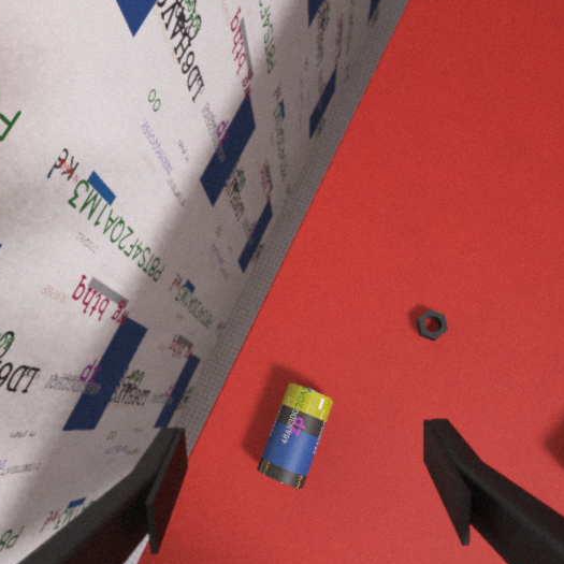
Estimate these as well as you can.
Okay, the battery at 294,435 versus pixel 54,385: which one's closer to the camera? The battery at 294,435.
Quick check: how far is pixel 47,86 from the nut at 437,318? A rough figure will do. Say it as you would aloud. Thirty-five centimetres.
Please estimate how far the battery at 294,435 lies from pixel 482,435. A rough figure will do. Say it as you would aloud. Thirteen centimetres.
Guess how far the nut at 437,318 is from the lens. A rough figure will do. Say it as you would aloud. Thirty-seven centimetres.
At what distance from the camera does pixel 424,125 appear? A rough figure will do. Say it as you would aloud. Forty-two centimetres.
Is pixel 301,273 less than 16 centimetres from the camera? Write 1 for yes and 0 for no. 0
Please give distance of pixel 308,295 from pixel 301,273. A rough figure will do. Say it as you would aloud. Two centimetres.
